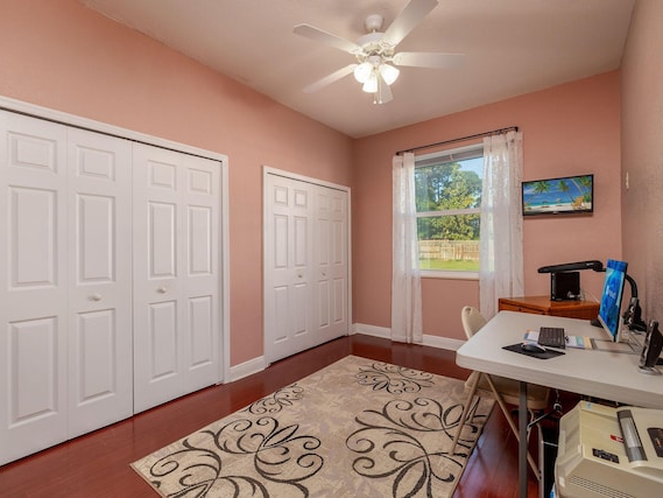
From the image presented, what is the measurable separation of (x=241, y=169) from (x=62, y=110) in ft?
4.61

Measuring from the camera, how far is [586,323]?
2074 millimetres

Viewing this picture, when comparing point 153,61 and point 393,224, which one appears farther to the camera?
point 393,224

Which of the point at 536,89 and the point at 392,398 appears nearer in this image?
the point at 392,398

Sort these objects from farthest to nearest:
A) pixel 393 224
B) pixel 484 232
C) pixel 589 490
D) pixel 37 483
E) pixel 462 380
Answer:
pixel 393 224 → pixel 484 232 → pixel 462 380 → pixel 37 483 → pixel 589 490

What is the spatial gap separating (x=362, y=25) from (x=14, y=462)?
353 cm

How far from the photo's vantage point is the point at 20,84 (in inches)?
74.1

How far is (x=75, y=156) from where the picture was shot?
6.88 ft

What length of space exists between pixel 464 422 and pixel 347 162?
354 cm

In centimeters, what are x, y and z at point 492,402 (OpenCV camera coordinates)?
(126, 121, 253)

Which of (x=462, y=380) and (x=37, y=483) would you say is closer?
(x=37, y=483)

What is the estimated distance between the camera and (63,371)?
2040mm

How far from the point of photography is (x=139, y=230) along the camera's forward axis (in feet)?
7.93

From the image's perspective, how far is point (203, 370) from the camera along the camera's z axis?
2844 mm

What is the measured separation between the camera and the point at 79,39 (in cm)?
211

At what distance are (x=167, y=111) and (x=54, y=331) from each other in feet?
5.83

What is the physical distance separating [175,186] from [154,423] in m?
1.80

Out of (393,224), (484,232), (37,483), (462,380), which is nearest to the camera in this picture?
(37,483)

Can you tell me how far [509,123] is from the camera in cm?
350

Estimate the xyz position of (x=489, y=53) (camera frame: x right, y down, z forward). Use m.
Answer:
(1.31, -1.62, 2.68)

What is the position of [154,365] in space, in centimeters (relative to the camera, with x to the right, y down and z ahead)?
(-139, 91, 252)

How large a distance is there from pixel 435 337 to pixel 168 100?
374 cm

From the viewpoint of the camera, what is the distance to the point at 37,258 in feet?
6.40
